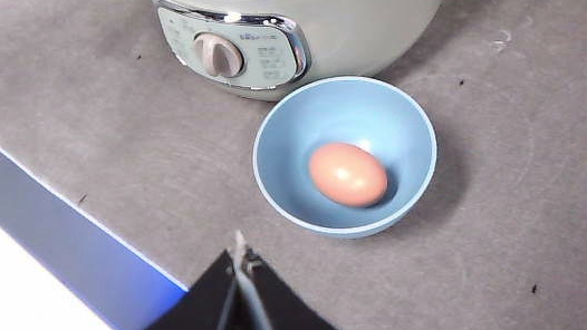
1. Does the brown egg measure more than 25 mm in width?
Yes.
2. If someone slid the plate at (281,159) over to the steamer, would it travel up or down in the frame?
Up.
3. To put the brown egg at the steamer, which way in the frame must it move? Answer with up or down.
Up.
